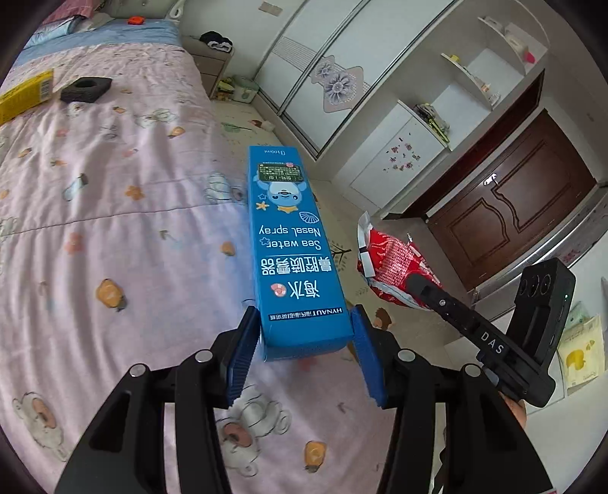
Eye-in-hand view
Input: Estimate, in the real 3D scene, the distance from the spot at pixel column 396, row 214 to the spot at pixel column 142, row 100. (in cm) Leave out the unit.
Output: 184
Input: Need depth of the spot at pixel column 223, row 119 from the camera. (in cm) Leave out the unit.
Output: 129
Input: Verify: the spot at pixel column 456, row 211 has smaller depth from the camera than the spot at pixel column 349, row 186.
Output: No.
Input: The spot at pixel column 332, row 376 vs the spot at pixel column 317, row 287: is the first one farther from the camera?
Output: Yes.
